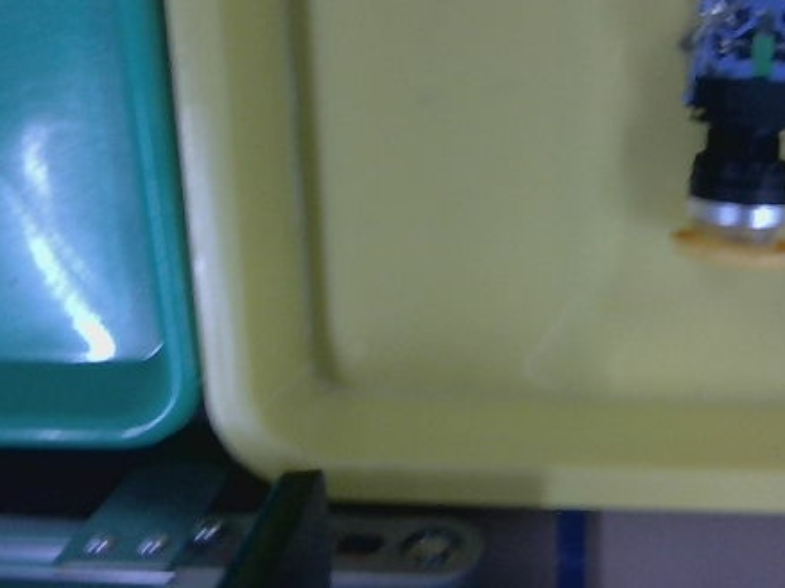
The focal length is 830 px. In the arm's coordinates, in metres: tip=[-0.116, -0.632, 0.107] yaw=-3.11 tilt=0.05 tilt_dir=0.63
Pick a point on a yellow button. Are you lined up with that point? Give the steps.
Yellow button: at (753, 122)
Spot straight below the gripper: (563, 317)
Offset right in the image ≈ 0.052 m
Offset up in the image ≈ 0.063 m
Image right, in the arm's axes = (cos(yaw), sin(yaw)) = (cos(-3.11), sin(-3.11)) = (-1.000, -0.032)
Image up, in the arm's axes = (-sin(yaw), cos(yaw)) = (0.032, -1.000)
Move = offset right · image right + offset up · image up = 0.052 · (-1.000, -0.032) + 0.063 · (0.032, -1.000) = (-0.050, -0.065) m
Goal = tip + move = (-0.116, -0.632) + (-0.050, -0.065) = (-0.166, -0.697) m
Distance to move = √((-0.050)² + (-0.065)²) = 0.082 m
Lined up (within 0.02 m)? 0.082 ≥ 0.02, so no
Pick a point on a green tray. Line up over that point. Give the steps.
Green tray: at (42, 115)
Spot straight below the gripper: (563, 317)
Offset right in the image ≈ -0.164 m
Offset up in the image ≈ 0.069 m
Image right, in the arm's axes = (cos(yaw), sin(yaw)) = (cos(-3.11), sin(-3.11)) = (-1.000, -0.032)
Image up, in the arm's axes = (-sin(yaw), cos(yaw)) = (0.032, -1.000)
Move = offset right · image right + offset up · image up = -0.164 · (-1.000, -0.032) + 0.069 · (0.032, -1.000) = (0.166, -0.064) m
Goal = tip + move = (-0.116, -0.632) + (0.166, -0.064) = (0.050, -0.696) m
Distance to move = √(0.166² + (-0.064)²) = 0.178 m
Lined up already (within 0.02 m)? 0.178 ≥ 0.02, so no
